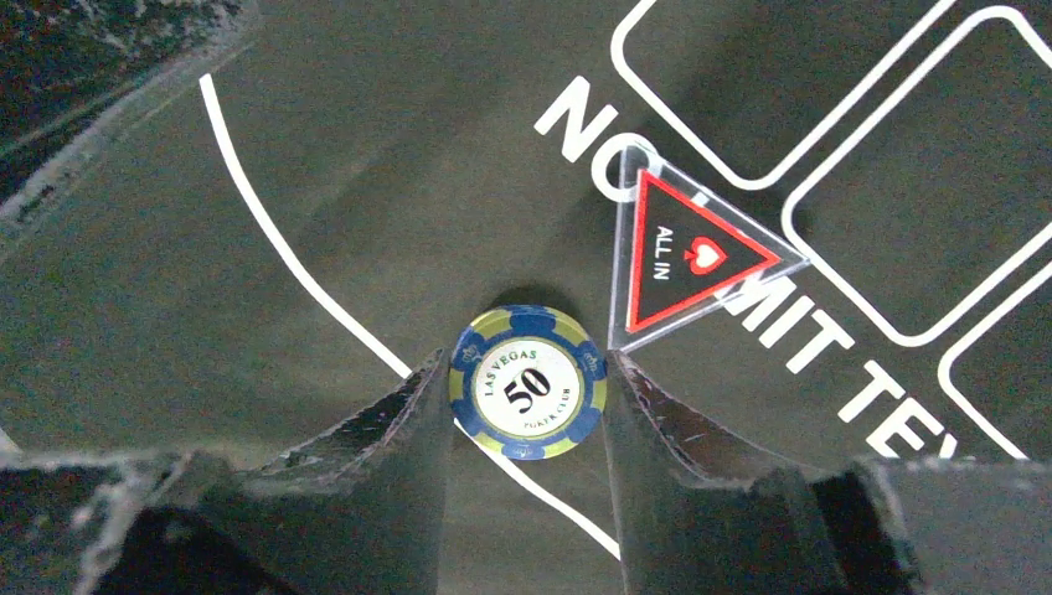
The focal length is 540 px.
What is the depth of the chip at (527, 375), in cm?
14.0
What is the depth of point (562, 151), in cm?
17.7
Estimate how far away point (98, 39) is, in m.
0.07
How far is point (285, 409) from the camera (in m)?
0.20
